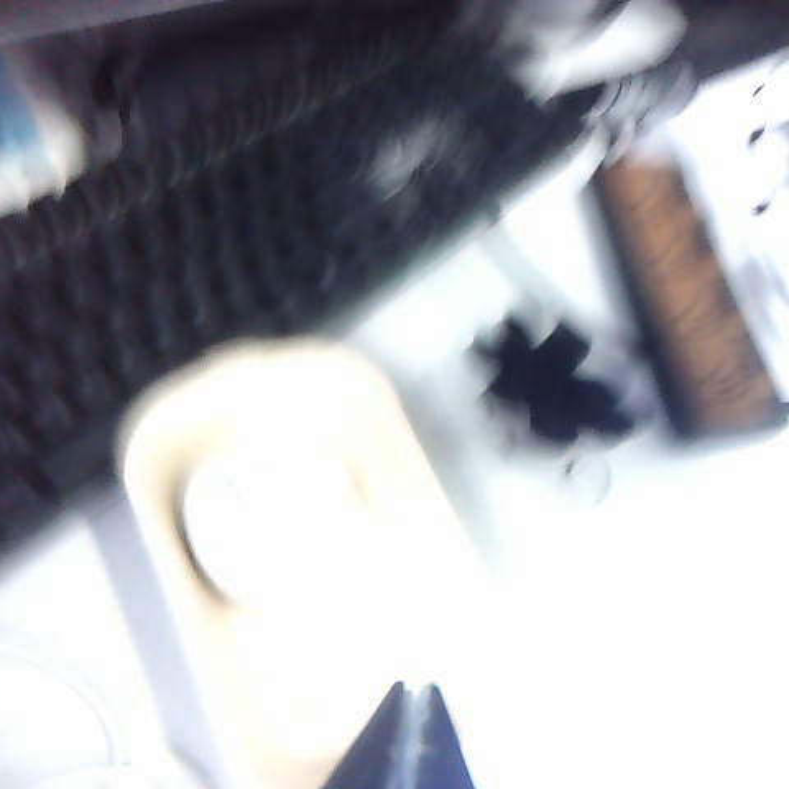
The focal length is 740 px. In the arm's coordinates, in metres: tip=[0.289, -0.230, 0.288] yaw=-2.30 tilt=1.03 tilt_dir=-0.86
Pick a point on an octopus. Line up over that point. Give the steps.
Octopus: pixel (554, 377)
Going straight down, the gripper lands at: (323, 778)
Offset right in the picture ≈ 0.107 m
Offset up in the picture ≈ 0.211 m
Picture right, in the arm's axes = (cos(yaw), sin(yaw)) = (cos(-2.30), sin(-2.30)) = (-0.666, -0.746)
Picture up, in the arm's axes = (-sin(yaw), cos(yaw)) = (0.746, -0.666)
Move = offset right × picture right + offset up × picture up = 0.107 × (-0.666, -0.746) + 0.211 × (0.746, -0.666) = (0.086, -0.220) m
Goal = tip + move = (0.289, -0.230) + (0.086, -0.220) = (0.375, -0.450) m
Distance to move = √(0.086² + (-0.220)²) = 0.236 m
Lined up before moving (within 0.02 m)? 0.236 ≥ 0.02, so no
